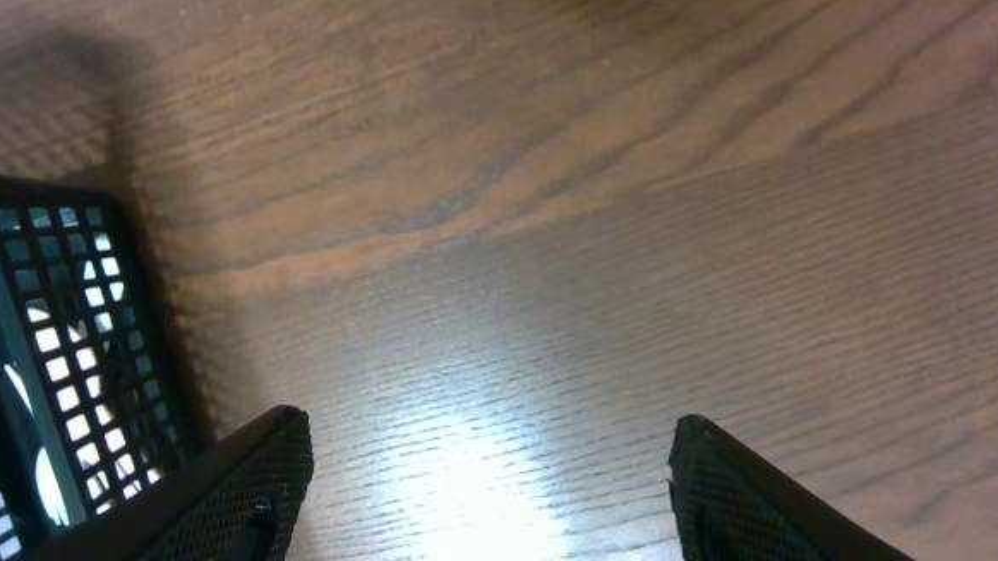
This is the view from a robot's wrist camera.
Q: Find the left/right offset of the black basket at 64,388 relative to the tips of the gripper. Answer in cm. Return JSON. Positive means right.
A: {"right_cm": -16.6}
Q: What is the projected distance from the fingertips to the black basket at 64,388 along the approach direction in cm? Return JSON.
A: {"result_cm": 10.0}
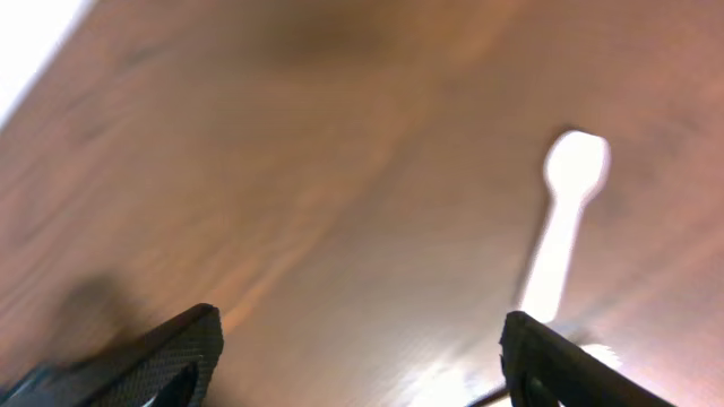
Q: Find the left/right offset of the spoon relative to the tips of the gripper. Answer in cm. Return JSON. Use signs: + is right.
A: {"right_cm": 17.9}
Q: What is the projected distance from the fingertips to the spoon along the approach direction in cm? Return JSON.
A: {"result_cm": 21.8}
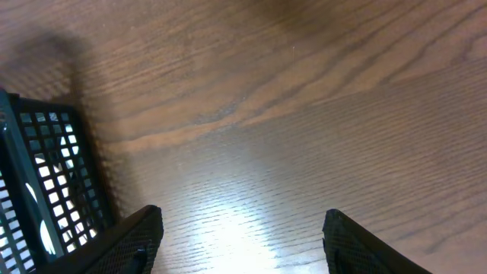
Q: Find the left/right offset of the black basket at 55,208 relative to the tips of the gripper. Answer in cm. Return JSON. Positive means right.
A: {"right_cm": -16.6}
Q: What is the projected distance from the fingertips to the black basket at 55,208 along the approach direction in cm? Return JSON.
A: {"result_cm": 9.8}
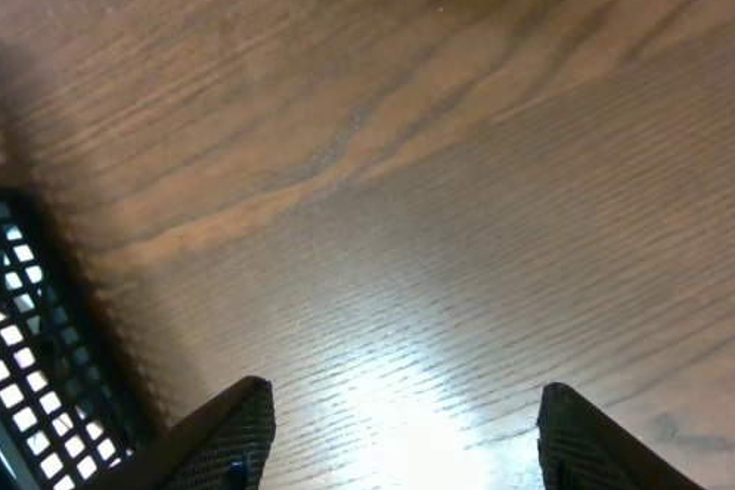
Q: Find the left/right offset of the black basket at 28,368 relative to the tips of the gripper. Answer in cm. Return JSON. Count right as positive.
A: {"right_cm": -17.7}
Q: What is the projected distance from the fingertips to the black basket at 28,368 along the approach direction in cm? Return JSON.
A: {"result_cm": 10.5}
